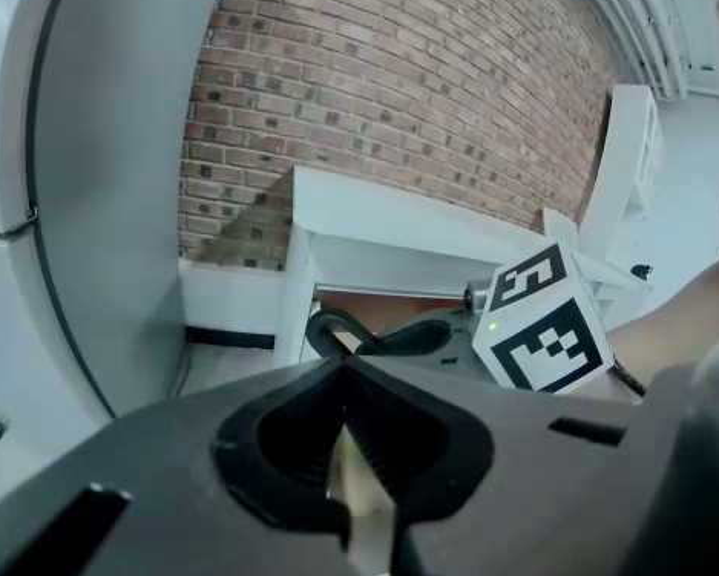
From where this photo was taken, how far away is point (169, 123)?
Roughly 13.7 in.
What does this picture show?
A wide-angle view past a dark gripper shows a white cube with black square markers, white furniture and a patterned wall in a room.
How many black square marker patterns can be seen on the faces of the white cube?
Two patterns.
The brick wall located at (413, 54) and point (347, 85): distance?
I'd say 10.6 in.
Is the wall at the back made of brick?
Yes, the wall at the back is brick.
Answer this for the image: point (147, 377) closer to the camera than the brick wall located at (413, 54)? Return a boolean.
True
